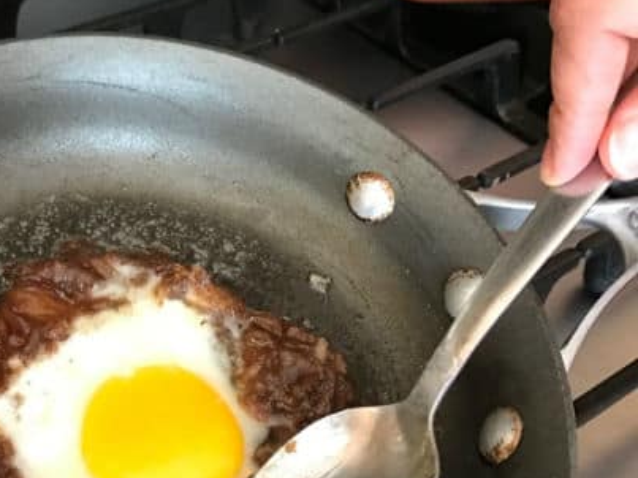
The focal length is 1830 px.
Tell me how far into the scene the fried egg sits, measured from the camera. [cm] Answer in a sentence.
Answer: In this image, the depth of the fried egg is roughly 54.3 centimeters.
